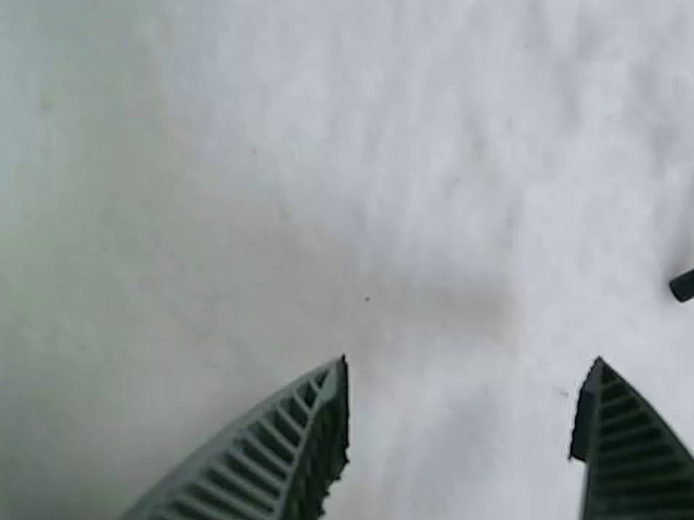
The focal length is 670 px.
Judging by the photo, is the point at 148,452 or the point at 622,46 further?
the point at 148,452

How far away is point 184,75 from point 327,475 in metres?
0.086

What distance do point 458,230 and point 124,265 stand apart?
0.073 metres

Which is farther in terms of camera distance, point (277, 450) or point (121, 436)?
point (121, 436)

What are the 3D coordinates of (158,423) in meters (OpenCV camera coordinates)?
(-0.042, 0.036, 0.152)

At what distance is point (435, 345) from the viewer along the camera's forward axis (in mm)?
138

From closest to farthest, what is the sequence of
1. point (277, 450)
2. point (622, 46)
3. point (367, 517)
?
point (277, 450) → point (622, 46) → point (367, 517)

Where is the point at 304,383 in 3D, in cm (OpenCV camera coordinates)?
(-0.8, 2.2, 11.9)

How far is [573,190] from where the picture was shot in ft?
0.425

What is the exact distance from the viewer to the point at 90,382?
15.4cm

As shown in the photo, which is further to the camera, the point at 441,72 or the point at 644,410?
the point at 441,72

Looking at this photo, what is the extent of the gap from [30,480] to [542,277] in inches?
4.92

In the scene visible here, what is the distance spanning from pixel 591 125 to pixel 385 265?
0.160ft

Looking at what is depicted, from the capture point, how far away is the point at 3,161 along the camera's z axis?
15.2cm

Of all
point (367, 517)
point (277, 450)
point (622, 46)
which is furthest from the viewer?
point (367, 517)

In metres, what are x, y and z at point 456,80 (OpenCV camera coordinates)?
(0.022, -0.035, 0.131)

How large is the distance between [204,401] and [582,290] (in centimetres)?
8.4

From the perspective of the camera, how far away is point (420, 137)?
5.27 inches

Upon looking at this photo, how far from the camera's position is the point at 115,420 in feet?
0.504

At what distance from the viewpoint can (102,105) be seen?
0.479 ft

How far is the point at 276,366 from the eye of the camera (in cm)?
14.5

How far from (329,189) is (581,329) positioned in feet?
0.191

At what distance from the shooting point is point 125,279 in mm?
149
